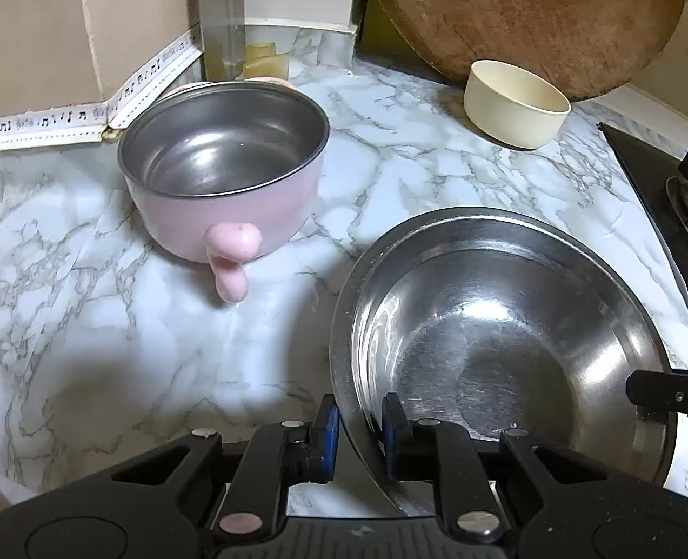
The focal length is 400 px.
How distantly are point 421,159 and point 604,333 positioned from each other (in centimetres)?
21.4

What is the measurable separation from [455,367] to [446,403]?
2.0 centimetres

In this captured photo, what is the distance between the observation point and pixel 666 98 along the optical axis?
0.479m

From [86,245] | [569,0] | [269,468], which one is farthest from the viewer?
[569,0]

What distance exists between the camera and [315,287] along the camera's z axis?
9.67 inches

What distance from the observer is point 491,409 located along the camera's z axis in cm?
18.9

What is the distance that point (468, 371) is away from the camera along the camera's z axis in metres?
0.199

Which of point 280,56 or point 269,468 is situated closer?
point 269,468

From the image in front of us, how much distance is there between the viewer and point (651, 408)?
0.140 metres

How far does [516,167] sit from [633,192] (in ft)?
0.557

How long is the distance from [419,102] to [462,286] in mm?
277

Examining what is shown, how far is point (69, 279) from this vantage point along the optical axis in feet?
0.753

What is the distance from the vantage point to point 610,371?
0.601 feet

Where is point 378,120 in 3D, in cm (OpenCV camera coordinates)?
(3.2, -15.5, 37.3)

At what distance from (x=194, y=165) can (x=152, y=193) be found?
0.086m

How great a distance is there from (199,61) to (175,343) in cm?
28.1

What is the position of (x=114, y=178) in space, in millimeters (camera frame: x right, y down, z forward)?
(-174, -79, 268)

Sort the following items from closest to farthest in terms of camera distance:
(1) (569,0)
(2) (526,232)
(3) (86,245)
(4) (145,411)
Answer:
(4) (145,411) → (2) (526,232) → (3) (86,245) → (1) (569,0)

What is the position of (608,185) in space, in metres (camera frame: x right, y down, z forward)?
(0.291, -0.110, 0.374)

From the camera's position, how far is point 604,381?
18.4cm

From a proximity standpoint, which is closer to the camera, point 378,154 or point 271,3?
point 378,154

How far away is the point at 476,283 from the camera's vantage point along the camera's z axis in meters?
0.214

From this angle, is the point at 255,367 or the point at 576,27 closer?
the point at 255,367
